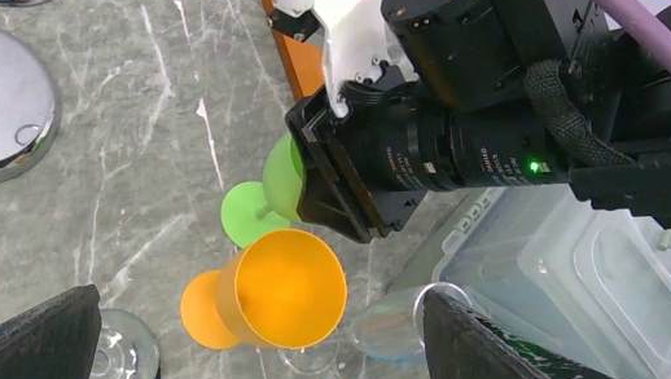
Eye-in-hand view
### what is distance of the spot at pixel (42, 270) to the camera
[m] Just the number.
0.449

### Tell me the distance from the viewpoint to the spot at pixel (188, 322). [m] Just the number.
0.495

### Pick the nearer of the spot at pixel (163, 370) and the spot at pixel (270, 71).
spot at pixel (163, 370)

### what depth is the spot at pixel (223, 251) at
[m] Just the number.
0.535

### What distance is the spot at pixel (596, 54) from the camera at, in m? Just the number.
0.237

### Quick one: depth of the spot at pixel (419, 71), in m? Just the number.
0.255

